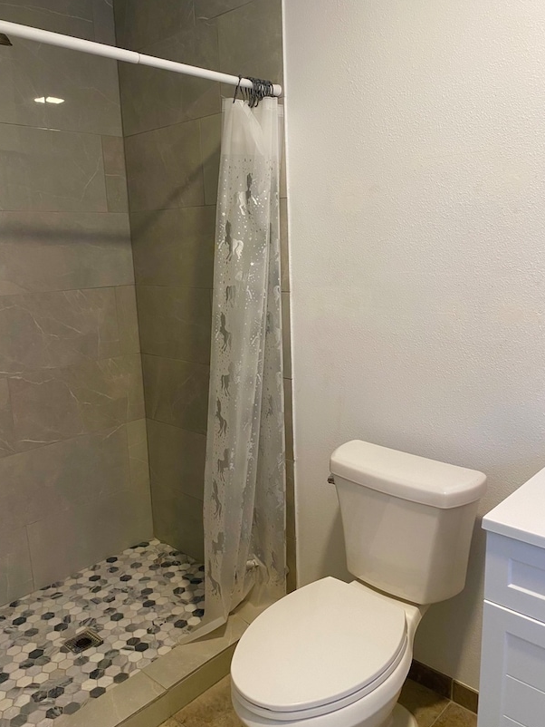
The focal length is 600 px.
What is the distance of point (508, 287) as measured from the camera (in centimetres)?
148

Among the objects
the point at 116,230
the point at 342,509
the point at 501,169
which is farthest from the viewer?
the point at 116,230

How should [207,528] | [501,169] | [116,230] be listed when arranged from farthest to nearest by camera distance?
[116,230], [207,528], [501,169]

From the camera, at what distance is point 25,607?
7.51 feet

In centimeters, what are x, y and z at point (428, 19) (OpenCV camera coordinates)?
(39, -87, 151)

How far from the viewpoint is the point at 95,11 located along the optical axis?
2.29 m

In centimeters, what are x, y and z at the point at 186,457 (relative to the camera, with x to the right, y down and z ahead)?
(-36, 39, 250)

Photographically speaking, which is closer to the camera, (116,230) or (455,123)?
(455,123)

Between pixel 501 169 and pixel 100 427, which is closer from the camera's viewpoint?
pixel 501 169

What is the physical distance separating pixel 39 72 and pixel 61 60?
0.11m

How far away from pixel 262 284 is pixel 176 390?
0.79 metres

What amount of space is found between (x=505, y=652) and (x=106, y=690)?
50.7 inches

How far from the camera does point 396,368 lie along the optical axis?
1.74 meters

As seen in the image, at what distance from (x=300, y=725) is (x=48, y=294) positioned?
1709mm

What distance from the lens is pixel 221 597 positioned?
6.67 feet

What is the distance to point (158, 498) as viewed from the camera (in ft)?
8.83

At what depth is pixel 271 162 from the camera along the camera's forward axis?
71.3 inches

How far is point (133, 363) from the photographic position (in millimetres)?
2578

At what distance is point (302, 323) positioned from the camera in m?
1.96

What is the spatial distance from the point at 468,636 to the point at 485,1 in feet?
5.50

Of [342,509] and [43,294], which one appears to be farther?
[43,294]

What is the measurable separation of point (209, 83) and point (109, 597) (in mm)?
1937

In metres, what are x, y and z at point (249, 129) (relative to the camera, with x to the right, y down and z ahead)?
(-0.07, -0.69, 1.76)
